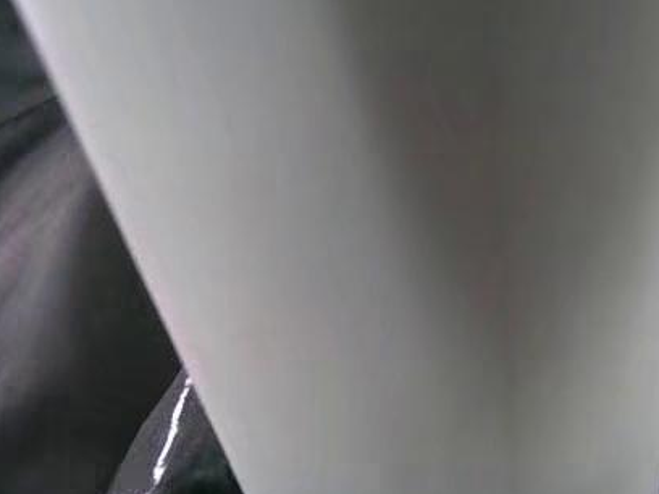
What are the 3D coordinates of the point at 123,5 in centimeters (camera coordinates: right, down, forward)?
(-1.4, -1.7, 4.6)

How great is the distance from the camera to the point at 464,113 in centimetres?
4.6

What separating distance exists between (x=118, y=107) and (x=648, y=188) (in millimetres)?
41

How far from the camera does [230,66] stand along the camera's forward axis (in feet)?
0.152

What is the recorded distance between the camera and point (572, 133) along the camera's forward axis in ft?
0.152

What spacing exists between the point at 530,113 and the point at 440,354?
0.021 metres

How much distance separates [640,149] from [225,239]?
0.033 metres

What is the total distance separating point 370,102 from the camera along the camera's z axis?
1.80 inches

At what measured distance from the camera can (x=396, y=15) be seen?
0.043 meters

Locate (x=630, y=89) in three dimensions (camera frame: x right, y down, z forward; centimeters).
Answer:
(2.2, -1.1, 4.5)

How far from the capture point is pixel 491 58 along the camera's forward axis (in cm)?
4.4

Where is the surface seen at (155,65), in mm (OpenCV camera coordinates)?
(-12, -13, 48)

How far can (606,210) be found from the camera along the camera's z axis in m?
0.050

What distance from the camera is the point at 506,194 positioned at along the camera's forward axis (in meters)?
0.049

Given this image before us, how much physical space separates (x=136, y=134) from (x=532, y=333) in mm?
36

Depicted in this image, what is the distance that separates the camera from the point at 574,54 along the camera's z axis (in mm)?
44
